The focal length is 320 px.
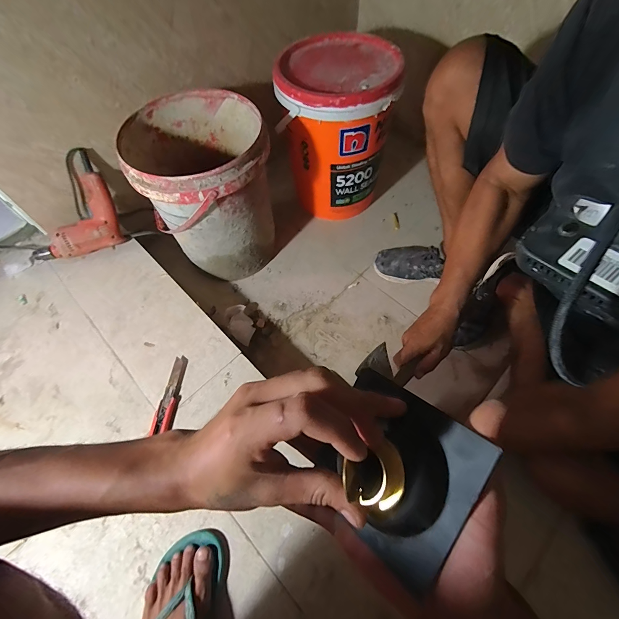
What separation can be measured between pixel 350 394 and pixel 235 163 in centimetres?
57.8

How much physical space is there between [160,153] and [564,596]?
45.33 inches

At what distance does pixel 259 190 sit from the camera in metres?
0.751

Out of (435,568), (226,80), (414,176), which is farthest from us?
(414,176)

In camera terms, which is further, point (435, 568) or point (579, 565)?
point (579, 565)

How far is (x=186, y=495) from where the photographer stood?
8.01 inches

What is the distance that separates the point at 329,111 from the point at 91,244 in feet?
2.186

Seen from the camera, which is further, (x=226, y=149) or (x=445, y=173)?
(x=226, y=149)

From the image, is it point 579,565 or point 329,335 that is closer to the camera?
point 579,565

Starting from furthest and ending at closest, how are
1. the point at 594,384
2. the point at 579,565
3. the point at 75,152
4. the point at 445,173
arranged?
1. the point at 75,152
2. the point at 445,173
3. the point at 579,565
4. the point at 594,384

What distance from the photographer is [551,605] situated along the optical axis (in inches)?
19.07

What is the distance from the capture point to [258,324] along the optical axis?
0.833 meters

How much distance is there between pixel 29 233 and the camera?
2.848 ft

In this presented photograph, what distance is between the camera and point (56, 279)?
79.5 centimetres

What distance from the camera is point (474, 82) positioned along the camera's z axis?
1.790 feet

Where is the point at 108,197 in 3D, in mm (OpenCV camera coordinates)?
(-504, -282, 795)

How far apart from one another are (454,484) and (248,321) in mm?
695

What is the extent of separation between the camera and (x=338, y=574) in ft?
1.648

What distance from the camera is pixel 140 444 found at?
0.772 feet

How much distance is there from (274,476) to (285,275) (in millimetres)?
772

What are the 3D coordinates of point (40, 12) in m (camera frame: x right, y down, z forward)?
(-0.507, -0.560, 0.596)

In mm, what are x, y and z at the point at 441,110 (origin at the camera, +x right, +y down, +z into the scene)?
(252, -380, 602)

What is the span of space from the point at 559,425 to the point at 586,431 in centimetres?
2.9
